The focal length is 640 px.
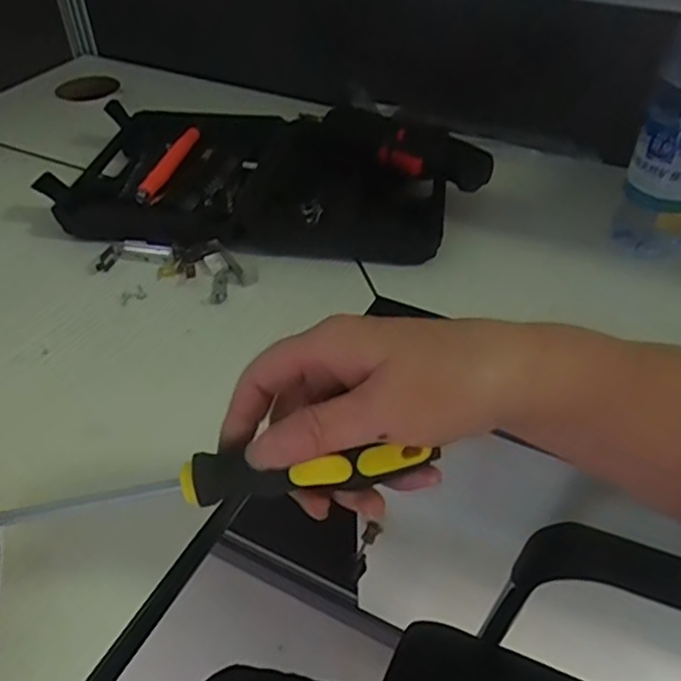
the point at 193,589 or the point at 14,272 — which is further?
the point at 193,589

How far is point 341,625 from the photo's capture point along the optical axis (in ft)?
3.430

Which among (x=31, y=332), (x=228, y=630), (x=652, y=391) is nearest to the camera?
(x=652, y=391)

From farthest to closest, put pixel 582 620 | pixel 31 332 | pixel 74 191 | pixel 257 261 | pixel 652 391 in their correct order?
pixel 582 620 → pixel 74 191 → pixel 257 261 → pixel 31 332 → pixel 652 391

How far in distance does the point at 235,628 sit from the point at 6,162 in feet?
2.426

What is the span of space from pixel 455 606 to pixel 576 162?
57.1 cm

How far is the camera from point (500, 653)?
0.602 metres

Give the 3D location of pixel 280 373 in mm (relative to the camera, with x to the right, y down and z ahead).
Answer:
(-24, 13, 256)

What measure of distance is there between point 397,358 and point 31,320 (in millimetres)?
368

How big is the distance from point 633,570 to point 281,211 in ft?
1.341

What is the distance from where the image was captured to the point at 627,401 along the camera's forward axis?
0.974 ft

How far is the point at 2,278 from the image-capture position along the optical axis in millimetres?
534

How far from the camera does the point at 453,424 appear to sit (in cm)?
23.3

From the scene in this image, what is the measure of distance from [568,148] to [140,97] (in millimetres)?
518

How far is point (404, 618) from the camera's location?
3.039 ft

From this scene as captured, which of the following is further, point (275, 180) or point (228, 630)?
point (228, 630)

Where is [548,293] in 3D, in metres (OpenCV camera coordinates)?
(0.201, -0.046, 0.621)

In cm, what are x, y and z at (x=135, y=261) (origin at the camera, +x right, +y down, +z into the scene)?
(-17.4, -6.7, 54.7)

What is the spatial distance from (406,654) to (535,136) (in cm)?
53.3

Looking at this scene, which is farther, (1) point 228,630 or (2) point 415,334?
(1) point 228,630

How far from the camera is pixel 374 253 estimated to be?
0.543m

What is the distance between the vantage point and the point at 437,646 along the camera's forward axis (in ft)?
2.002

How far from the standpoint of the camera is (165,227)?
0.568 meters
